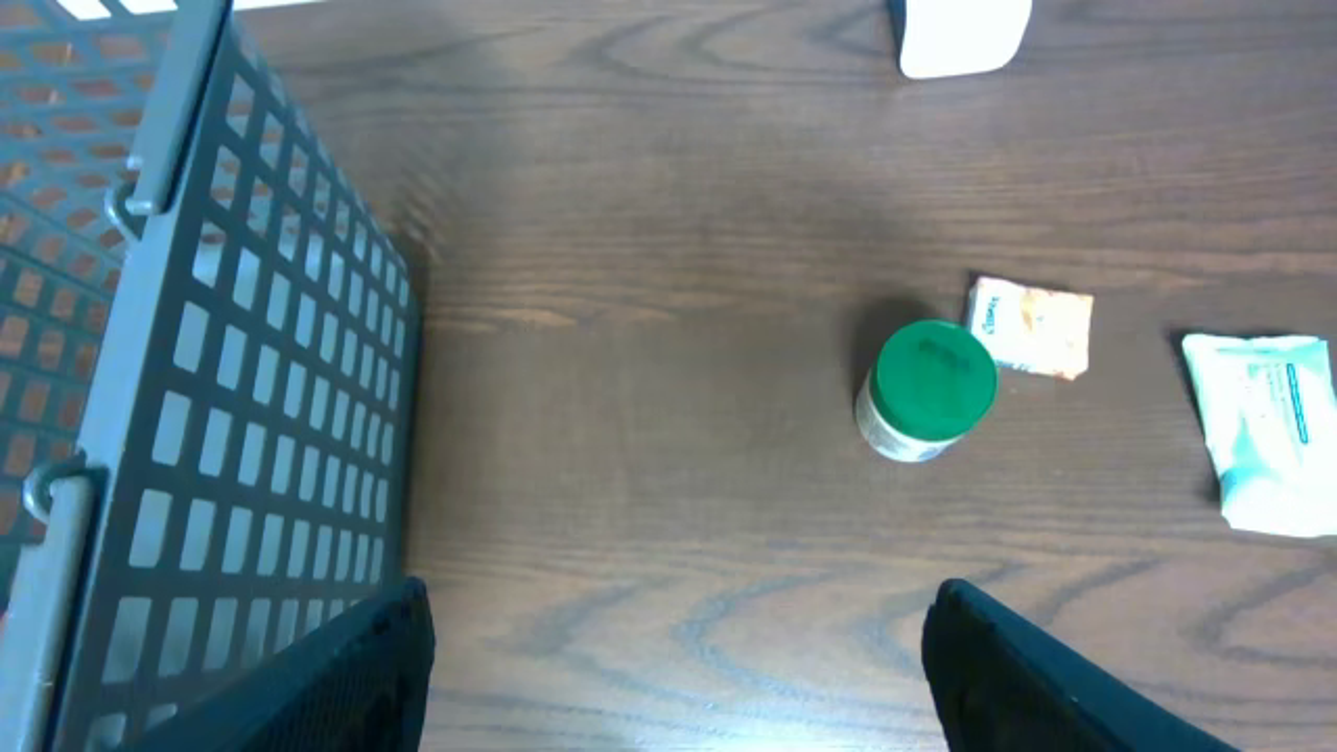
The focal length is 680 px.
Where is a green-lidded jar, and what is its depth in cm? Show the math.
Pixel: (930, 385)
Opposite edges: (882, 351), (965, 433)
Size in the image = sqrt((965 - 882)**2 + (433 - 351)**2) = 117 px
True size ~ 6.2 cm
Depth = focal length * true size / size in the image = 680 * 6.2 / 117 = 36.0 cm
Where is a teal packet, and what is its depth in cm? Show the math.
Pixel: (1260, 377)
Opposite edges: (1259, 339), (1259, 531)
Size in the image = 531 - 339 = 192 px
True size ~ 12.1 cm
Depth = focal length * true size / size in the image = 680 * 12.1 / 192 = 42.9 cm
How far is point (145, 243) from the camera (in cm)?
22.5
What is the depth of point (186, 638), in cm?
23.9
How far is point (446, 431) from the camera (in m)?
0.482
